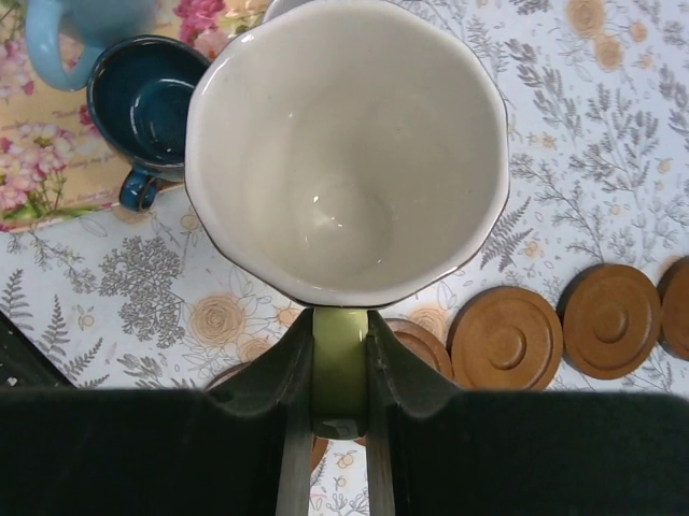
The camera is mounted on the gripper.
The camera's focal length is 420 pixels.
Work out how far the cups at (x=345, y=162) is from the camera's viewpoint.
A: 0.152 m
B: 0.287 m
A
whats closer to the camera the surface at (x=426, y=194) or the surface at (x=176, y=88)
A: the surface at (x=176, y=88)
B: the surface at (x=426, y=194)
B
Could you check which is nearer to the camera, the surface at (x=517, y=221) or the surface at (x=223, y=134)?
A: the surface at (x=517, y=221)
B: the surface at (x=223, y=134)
B
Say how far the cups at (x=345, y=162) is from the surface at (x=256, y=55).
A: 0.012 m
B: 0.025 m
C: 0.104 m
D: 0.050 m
D
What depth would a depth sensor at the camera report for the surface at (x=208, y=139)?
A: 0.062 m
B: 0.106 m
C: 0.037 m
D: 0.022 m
B
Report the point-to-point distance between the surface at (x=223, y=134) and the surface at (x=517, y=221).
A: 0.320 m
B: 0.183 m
A
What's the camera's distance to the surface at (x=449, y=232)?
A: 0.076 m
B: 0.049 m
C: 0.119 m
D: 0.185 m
C
